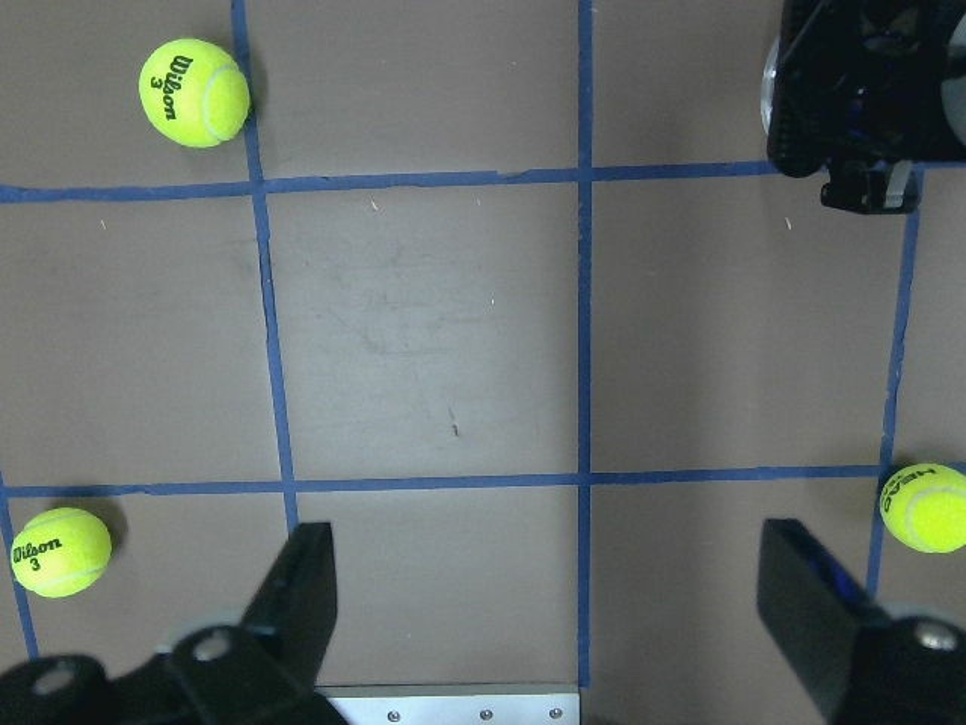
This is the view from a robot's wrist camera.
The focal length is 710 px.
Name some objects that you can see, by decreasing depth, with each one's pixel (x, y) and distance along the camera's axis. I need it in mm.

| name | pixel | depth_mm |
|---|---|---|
| yellow tennis ball | [61, 552] | 527 |
| yellow tennis ball | [922, 506] | 514 |
| yellow tennis ball | [192, 91] | 440 |

